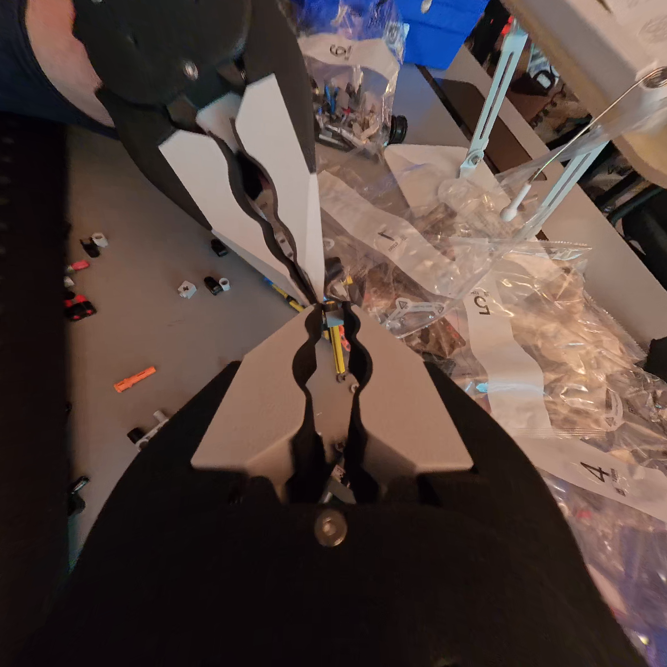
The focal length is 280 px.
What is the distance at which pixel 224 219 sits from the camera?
139 millimetres

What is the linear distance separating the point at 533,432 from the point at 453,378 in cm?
6.6

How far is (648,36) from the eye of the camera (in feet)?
0.546

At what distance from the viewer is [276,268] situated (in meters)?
0.145

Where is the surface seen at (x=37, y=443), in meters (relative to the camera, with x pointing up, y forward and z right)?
(-0.059, 0.151, -0.160)

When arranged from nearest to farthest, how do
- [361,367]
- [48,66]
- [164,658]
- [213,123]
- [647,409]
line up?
[164,658]
[361,367]
[213,123]
[48,66]
[647,409]

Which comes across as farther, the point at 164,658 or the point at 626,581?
the point at 626,581

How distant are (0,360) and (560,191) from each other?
0.433m

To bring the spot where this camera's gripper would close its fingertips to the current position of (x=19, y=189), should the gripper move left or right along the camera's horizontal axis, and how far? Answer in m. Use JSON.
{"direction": "left", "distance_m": 0.227}

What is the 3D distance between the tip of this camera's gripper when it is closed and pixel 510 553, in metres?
0.121

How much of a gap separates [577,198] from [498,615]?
603 mm

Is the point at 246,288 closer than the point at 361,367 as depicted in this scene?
No

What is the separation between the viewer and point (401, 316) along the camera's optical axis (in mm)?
238

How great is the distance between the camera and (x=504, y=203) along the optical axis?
1.254ft

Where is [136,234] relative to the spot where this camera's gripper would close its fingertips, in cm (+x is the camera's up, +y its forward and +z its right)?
(6.9, 8.3, -16.6)

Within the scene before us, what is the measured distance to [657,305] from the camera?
1.235ft

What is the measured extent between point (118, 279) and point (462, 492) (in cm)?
26.1

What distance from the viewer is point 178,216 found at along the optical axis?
0.828 feet

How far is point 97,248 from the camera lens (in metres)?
0.220

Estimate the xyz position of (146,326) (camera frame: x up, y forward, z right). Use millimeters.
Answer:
(5, 208, -139)

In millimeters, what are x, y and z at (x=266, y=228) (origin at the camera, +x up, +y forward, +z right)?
(55, 145, -34)

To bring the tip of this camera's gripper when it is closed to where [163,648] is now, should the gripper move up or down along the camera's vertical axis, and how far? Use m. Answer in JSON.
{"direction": "down", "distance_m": 0.057}

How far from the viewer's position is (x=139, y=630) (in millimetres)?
39

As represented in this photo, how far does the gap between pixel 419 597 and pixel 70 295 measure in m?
0.266

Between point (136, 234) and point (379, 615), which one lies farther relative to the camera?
point (136, 234)

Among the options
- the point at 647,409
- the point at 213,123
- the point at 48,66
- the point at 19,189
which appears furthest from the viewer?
the point at 647,409

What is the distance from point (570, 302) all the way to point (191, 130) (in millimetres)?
338
